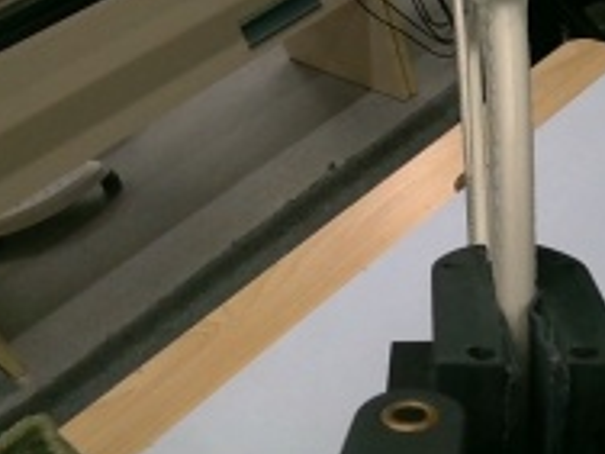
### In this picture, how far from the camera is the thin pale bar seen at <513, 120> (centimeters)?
8.6 centimeters

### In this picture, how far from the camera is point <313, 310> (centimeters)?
53.3 centimeters

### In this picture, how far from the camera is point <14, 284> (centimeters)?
183.2 centimeters

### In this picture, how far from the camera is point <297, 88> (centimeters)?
210.4 centimeters

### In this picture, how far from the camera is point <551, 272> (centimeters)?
9.9 centimeters

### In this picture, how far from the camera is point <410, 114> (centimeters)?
180.4 centimeters

